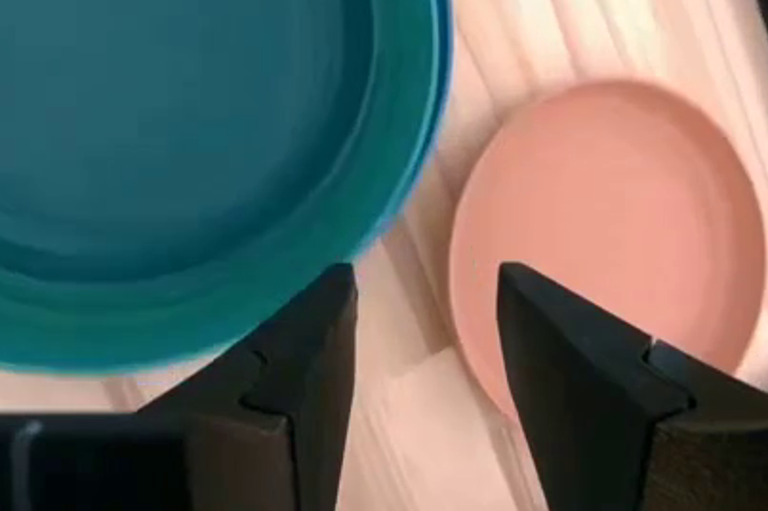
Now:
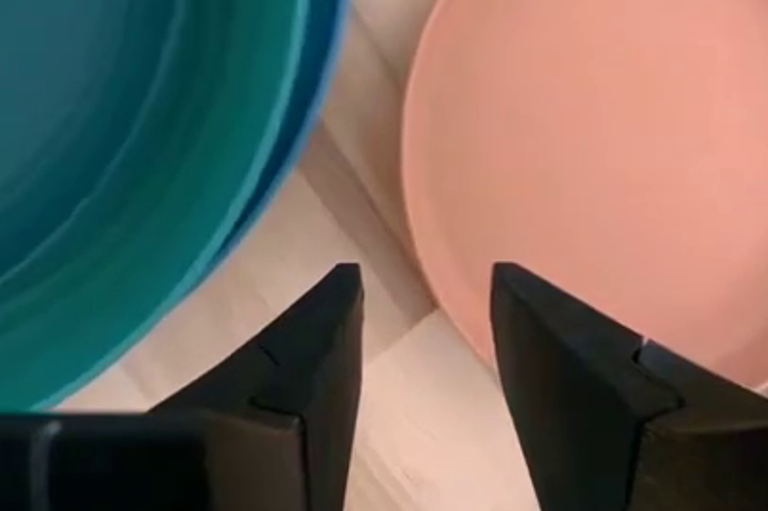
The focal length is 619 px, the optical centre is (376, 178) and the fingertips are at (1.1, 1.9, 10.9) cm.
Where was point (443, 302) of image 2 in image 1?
[461, 342]
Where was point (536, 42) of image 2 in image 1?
[541, 188]
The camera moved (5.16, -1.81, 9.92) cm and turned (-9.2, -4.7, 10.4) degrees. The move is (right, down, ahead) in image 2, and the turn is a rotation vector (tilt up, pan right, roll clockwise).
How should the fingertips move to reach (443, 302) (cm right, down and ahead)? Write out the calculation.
Same point in image 1: (461, 342)
Lens distortion: small
Corrected for the turn = (461, 342) rotated by (9.2, 4.7, -10.4) degrees = (529, 219)
Parallax in x = 529 - 443 = 86 px
Pixels from centre = 529 - 376 = 153 px
Depth = (focal length * move right - pixels from centre * move ahead) / parallax = (619 * 5.16 - 153 * 9.92) / 86 = (3194.04 - 1517.76) / 86 = 1676.28 / 86 = 19.5 cm
Right of the camera = (x - centre x) * depth / focal length = (443 - 376) * 19.5 / 619 = 2.1 cm
Down from the camera = (y - centre y) * depth / focal length = (302 - 178) * 19.5 / 619 = 3.9 cm
From the fingertips = (right, down, depth) - fingertips = (2.1, 3.9, 19.5) - (1.1, 1.9, 10.9) = (1.0, 2.0, 8.6) cm
If I closed now, would that point be between the fingertips? no
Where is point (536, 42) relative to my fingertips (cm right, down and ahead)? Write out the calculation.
Same point in image 1: (541, 188)
Lens distortion: small
Corrected for the turn = (541, 188) rotated by (9.2, 4.7, -10.4) degrees = (589, 51)
Parallax in x = 589 - 536 = 53 px
Pixels from centre = 589 - 376 = 213 px
Depth = (focal length * move right - pixels from centre * move ahead) / parallax = (619 * 5.16 - 213 * 9.92) / 53 = (3194.04 - 2112.96) / 53 = 1081.08 / 53 = 20.4 cm
Right of the camera = (x - centre x) * depth / focal length = (536 - 376) * 20.4 / 619 = 5.3 cm
Down from the camera = (y - centre y) * depth / focal length = (42 - 178) * 20.4 / 619 = -4.5 cm
From the fingertips = (right, down, depth) - fingertips = (5.3, -4.5, 20.4) - (1.1, 1.9, 10.9) = (4.2, -6.4, 9.5) cm
If I closed now, would that point be between the fingertips? no
